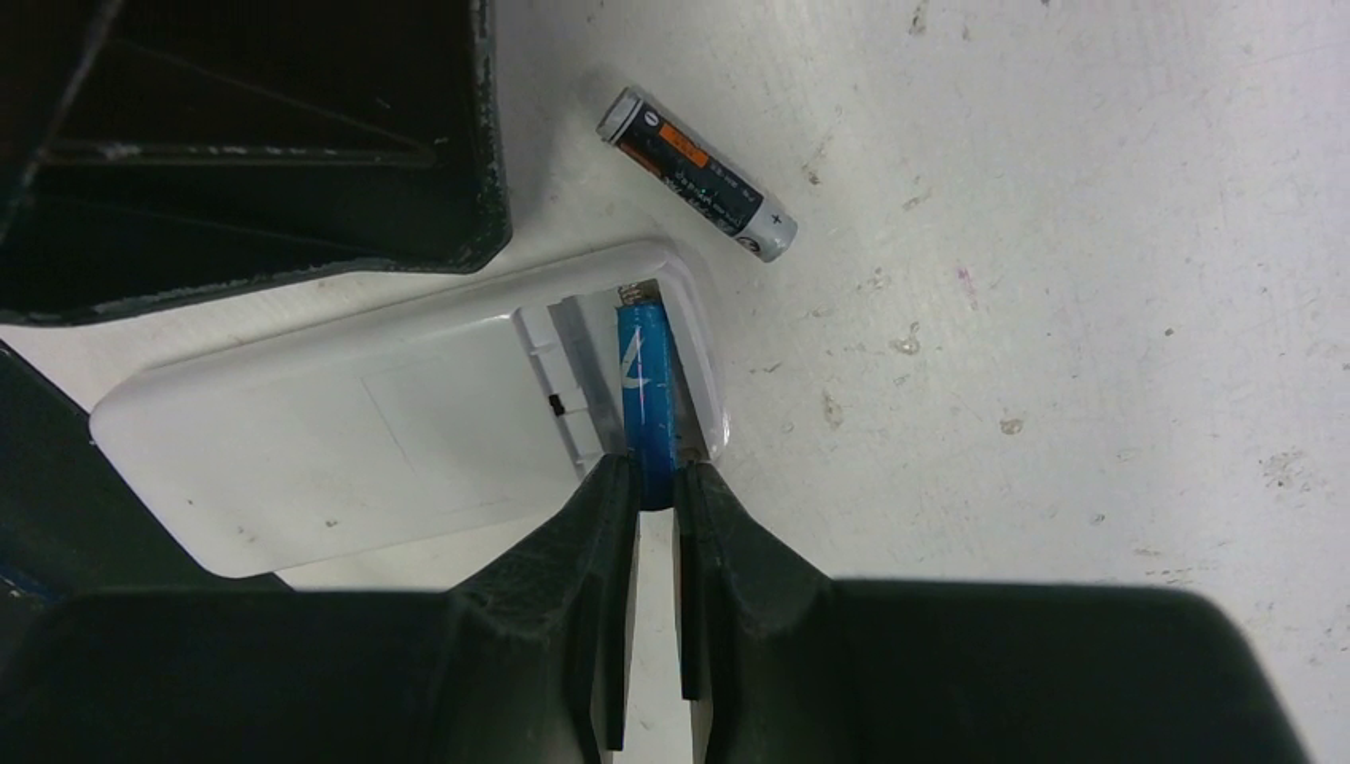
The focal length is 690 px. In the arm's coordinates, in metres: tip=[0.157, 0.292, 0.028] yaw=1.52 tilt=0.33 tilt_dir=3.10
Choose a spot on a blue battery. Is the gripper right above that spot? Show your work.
Blue battery: at (643, 327)
Spot straight below the gripper: (655, 465)
Gap right in the image ≈ -0.002 m
Gap up in the image ≈ 0.033 m
Image right, in the arm's axes = (cos(yaw), sin(yaw)) = (cos(1.52), sin(1.52)) = (0.051, 0.999)
Image up, in the arm's axes = (-sin(yaw), cos(yaw)) = (-0.999, 0.051)
Move = gap right · image right + gap up · image up = -0.002 · (0.051, 0.999) + 0.033 · (-0.999, 0.051) = (-0.033, 0.000) m
Target = tip + move = (0.157, 0.292) + (-0.033, 0.000) = (0.124, 0.292) m
Distance to move = √((-0.033)² + 0.000²) = 0.033 m
Lined up (within 0.02 m)? 0.033 ≥ 0.02, so no
